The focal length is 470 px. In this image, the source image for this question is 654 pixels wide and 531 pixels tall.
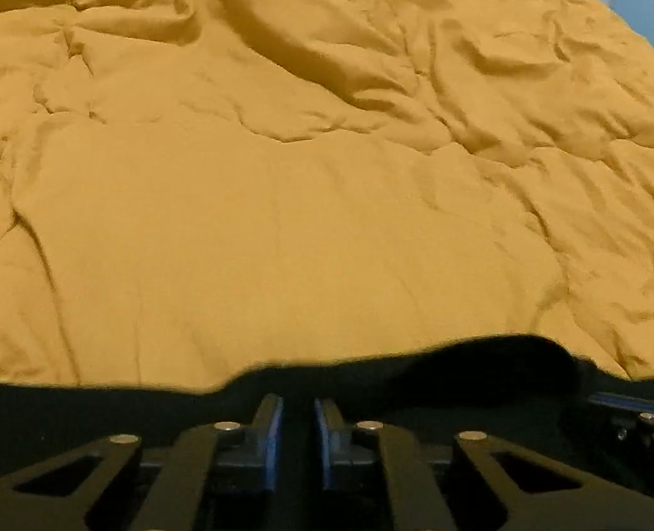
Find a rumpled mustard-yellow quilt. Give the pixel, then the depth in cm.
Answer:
(292, 156), 30.1 cm

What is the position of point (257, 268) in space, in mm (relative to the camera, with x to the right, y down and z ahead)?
(-32, 1, 218)

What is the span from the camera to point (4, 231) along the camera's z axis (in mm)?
185

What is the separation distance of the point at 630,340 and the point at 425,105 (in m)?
0.256

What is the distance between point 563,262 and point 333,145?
179mm

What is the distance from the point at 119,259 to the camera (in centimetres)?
19.4

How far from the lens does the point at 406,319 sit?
21.9cm

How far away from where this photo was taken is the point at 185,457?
84mm

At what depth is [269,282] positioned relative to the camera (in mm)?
213

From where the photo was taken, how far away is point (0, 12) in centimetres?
37.5

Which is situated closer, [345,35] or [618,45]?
[345,35]

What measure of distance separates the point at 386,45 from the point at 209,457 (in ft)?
1.361

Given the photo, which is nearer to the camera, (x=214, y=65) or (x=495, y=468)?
(x=495, y=468)

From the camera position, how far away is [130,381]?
0.156 meters

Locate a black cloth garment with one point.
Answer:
(38, 409)

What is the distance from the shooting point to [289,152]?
11.95 inches

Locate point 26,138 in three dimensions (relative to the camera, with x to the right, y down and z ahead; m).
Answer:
(-0.181, -0.081, 0.238)

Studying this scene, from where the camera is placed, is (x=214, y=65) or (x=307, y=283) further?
(x=214, y=65)

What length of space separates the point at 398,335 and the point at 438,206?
120mm
